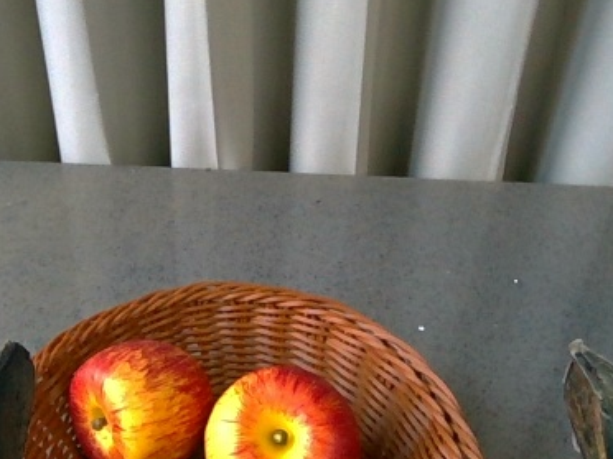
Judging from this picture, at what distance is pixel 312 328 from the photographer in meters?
0.388

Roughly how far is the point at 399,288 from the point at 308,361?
0.161m

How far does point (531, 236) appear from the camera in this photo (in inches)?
24.06

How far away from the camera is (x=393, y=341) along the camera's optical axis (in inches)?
14.24

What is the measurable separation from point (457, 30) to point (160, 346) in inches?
17.12

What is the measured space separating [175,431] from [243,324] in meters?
0.104

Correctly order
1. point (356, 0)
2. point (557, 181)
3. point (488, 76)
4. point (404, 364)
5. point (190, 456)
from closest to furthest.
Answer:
point (190, 456) < point (404, 364) < point (356, 0) < point (488, 76) < point (557, 181)

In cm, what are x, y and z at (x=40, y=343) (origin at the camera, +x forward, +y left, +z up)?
(44.9, 18.9, -8.1)

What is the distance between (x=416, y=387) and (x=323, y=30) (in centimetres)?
37.9

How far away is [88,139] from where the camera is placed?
67.3cm

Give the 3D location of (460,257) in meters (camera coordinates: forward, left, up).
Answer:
(0.576, -0.129, -0.024)

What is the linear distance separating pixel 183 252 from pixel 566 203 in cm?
37.6

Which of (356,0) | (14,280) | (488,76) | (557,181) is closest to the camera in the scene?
(14,280)

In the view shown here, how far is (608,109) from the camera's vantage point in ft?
2.170

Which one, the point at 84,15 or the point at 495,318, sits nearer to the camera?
the point at 495,318

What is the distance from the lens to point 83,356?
1.168 ft

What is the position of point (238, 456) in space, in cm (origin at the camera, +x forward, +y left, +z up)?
(29.5, 3.1, -10.3)

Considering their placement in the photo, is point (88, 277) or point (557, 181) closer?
point (88, 277)

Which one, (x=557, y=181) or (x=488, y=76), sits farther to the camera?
(x=557, y=181)

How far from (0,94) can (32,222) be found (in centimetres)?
18.1

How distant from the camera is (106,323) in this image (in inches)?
14.58

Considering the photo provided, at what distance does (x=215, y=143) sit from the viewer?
0.663 meters

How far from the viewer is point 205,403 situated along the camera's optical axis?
318 millimetres
